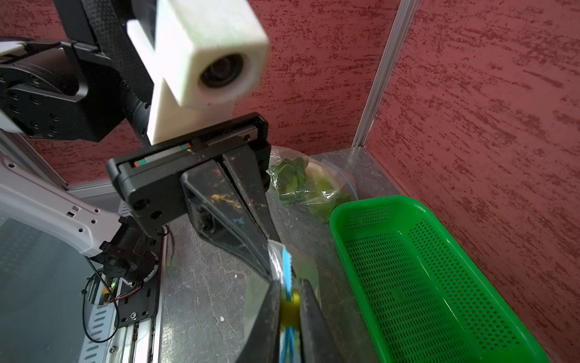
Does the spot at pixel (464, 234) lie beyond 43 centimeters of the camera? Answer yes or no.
Yes
